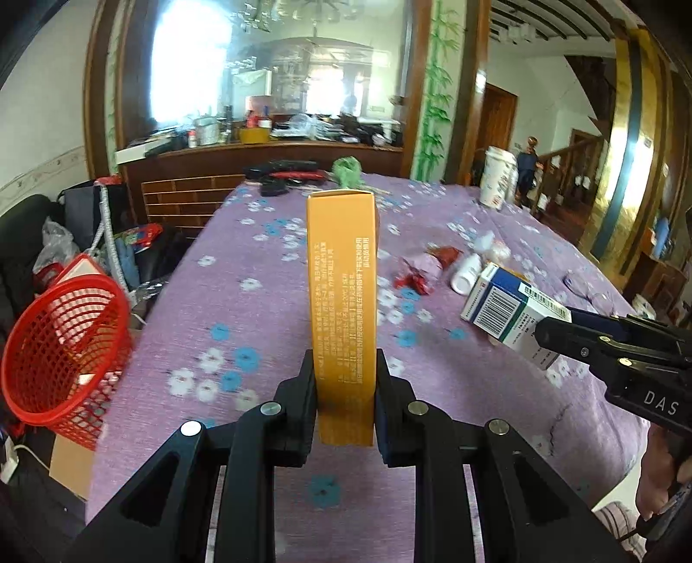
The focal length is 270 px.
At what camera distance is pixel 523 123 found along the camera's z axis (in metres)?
3.35

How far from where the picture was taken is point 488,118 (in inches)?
142.04

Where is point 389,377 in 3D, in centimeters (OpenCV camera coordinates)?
(1.7, 3.4, 9.6)

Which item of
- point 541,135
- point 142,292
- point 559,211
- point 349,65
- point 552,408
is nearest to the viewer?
point 552,408

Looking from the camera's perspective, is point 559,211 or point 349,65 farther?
point 559,211

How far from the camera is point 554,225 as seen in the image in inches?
91.86

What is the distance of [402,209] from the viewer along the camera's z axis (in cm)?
55.7

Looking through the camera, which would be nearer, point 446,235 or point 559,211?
point 446,235

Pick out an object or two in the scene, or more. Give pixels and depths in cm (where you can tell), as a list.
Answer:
- tall orange box [342,286]: 9.0 cm
- purple flowered tablecloth [260,321]: 25.6 cm
- red mesh basket [65,347]

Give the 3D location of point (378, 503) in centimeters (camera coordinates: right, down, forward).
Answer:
(2.2, 14.1, 13.1)

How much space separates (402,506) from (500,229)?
0.60 metres

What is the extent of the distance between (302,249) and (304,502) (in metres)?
0.31

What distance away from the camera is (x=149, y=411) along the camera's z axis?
0.15m

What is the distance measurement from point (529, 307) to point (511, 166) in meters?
0.69

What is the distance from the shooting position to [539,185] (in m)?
2.60

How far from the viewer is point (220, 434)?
67mm

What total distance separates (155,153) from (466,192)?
115.6cm

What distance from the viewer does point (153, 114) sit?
81.4 cm
